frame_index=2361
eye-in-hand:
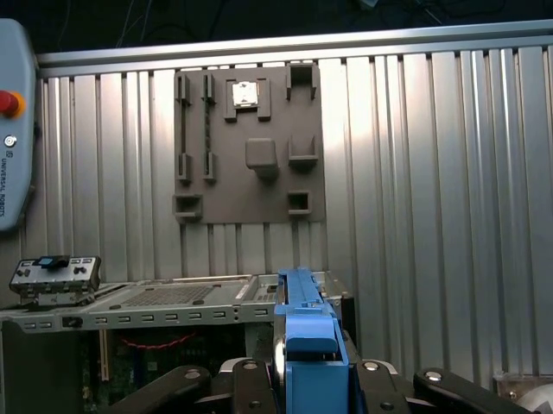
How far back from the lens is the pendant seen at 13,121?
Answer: Looks like 46 cm.
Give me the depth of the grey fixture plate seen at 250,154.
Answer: Maybe 34 cm.
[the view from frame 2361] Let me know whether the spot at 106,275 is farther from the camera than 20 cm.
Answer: yes
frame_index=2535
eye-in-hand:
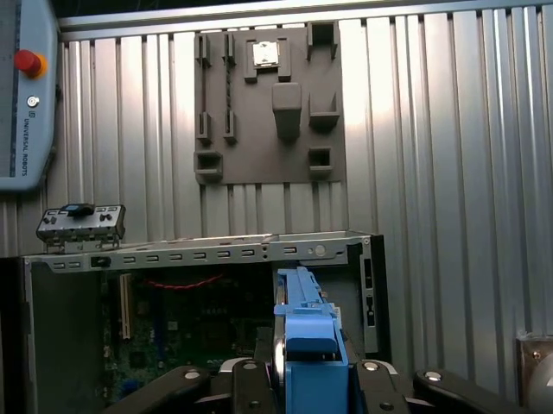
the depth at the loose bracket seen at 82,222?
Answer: Roughly 36 cm from the viewpoint.
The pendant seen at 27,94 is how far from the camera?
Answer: Close to 47 cm.
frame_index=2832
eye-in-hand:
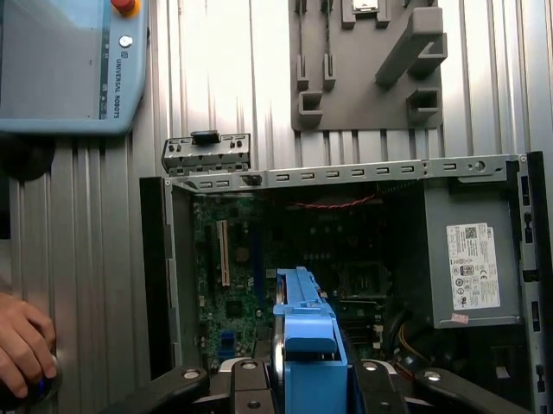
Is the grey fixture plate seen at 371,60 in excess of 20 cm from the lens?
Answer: yes
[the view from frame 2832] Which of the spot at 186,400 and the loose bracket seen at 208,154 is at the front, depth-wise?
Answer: I'd say the spot at 186,400.
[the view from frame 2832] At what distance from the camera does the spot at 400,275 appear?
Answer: I'd estimate 40 cm.
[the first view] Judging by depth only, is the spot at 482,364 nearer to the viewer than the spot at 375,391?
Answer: no
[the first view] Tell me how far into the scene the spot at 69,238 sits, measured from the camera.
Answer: The camera is 49 cm from the spot at 69,238.
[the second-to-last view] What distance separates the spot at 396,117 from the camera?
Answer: The camera is 48 cm from the spot at 396,117.
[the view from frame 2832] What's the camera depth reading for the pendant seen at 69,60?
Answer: Approximately 46 cm.
